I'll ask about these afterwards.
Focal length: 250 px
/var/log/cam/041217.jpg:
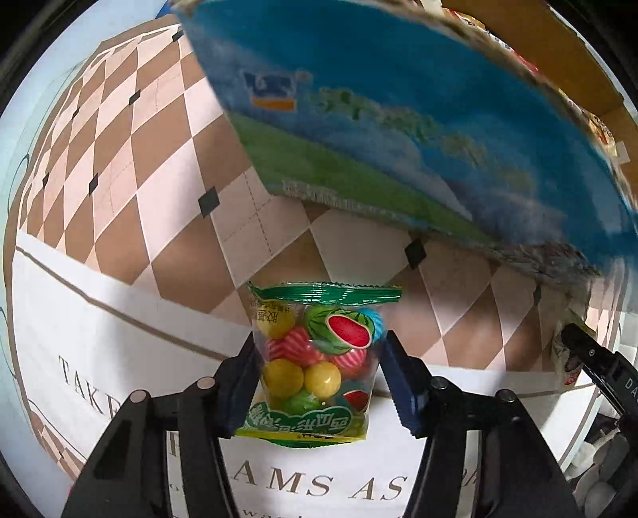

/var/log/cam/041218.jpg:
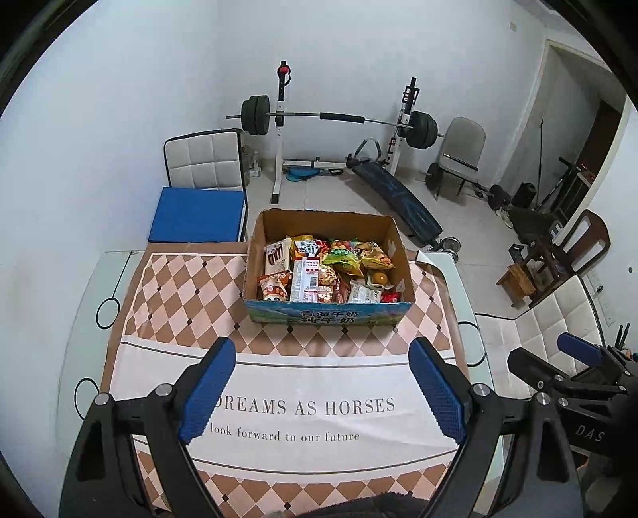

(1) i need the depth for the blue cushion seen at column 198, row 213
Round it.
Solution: 98 cm.
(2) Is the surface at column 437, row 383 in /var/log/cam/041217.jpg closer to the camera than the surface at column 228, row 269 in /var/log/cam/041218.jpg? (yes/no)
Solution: Yes.
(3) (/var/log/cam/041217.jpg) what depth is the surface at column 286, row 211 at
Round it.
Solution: 14 cm.
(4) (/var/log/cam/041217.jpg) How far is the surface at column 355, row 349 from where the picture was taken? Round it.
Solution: 9 cm.
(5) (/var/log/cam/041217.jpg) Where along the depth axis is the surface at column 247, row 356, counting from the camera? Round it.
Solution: 9 cm.
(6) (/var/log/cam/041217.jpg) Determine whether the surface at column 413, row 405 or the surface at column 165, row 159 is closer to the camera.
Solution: The surface at column 413, row 405.
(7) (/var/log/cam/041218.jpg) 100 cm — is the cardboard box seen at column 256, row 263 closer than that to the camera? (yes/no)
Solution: Yes.
